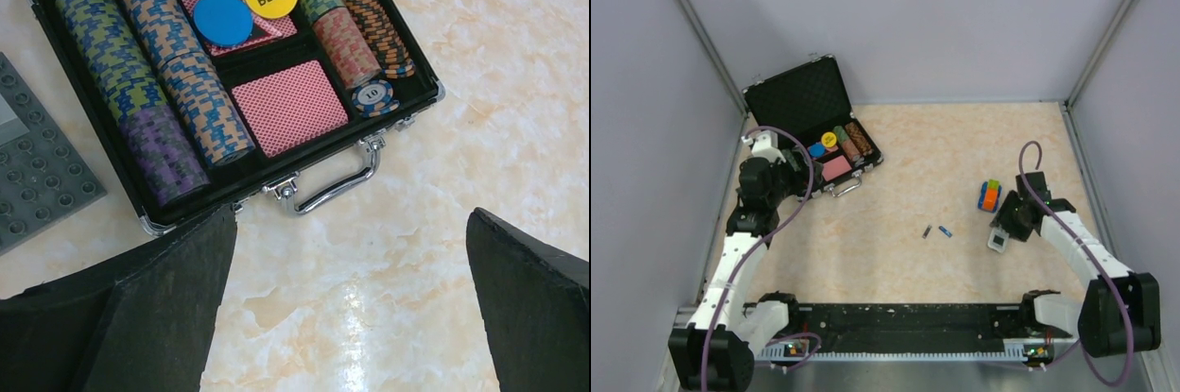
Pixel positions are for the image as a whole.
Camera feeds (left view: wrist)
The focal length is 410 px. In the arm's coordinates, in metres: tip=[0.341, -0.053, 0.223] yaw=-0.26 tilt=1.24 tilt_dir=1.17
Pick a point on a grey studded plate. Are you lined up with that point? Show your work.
Grey studded plate: pixel (5, 175)
Going straight down, the gripper lands at: (250, 269)
Gap right in the image ~ -0.173 m
Gap up in the image ~ 0.053 m
Image right, in the arm's axes = (cos(yaw), sin(yaw)) = (cos(-0.26), sin(-0.26)) = (0.966, -0.257)
Image up, in the arm's axes = (-sin(yaw), cos(yaw)) = (0.257, 0.966)
Move = gap right * image right + gap up * image up = -0.173 * (0.966, -0.257) + 0.053 * (0.257, 0.966) = (-0.153, 0.096) m
New position = tip + move = (0.341, -0.053) + (-0.153, 0.096) = (0.188, 0.043) m
Distance to move = sqrt((-0.153)**2 + 0.096**2) = 0.181 m
Lined up (within 0.02 m)? 0.181 >= 0.02, so no
